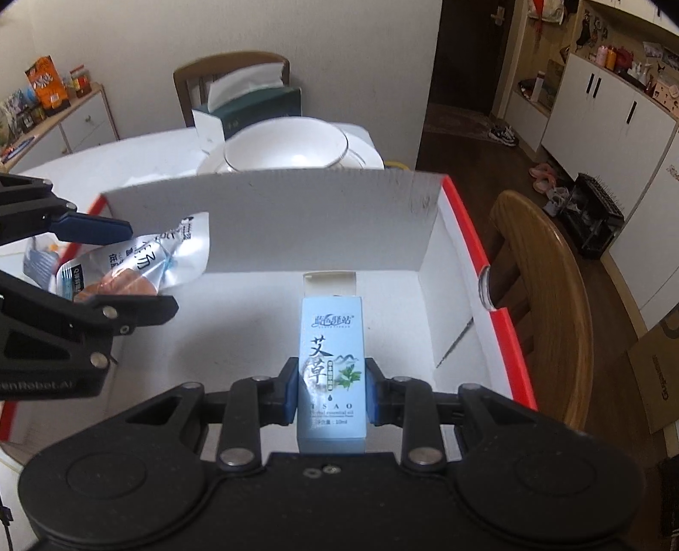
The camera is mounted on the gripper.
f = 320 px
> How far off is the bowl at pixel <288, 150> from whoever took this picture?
The depth is 12.2 inches.
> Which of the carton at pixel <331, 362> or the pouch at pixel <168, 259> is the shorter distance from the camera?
The carton is closer to the camera.
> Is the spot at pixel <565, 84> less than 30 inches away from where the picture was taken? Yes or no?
No
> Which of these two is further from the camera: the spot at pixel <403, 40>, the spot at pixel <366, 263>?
It would be the spot at pixel <403, 40>.
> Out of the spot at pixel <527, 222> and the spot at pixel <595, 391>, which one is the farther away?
The spot at pixel <595, 391> is deeper.
